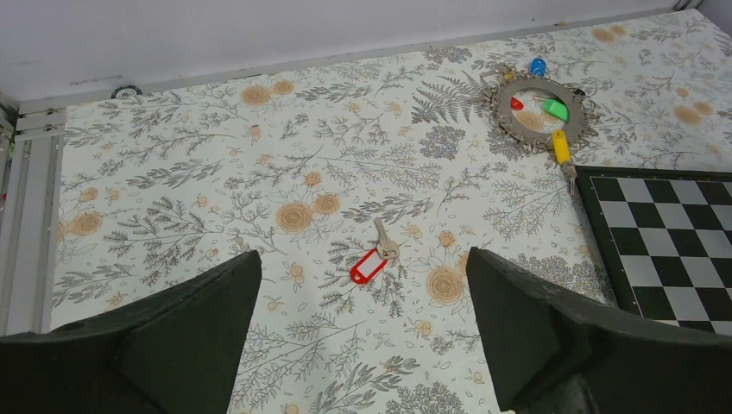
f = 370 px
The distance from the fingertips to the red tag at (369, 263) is 25 cm.
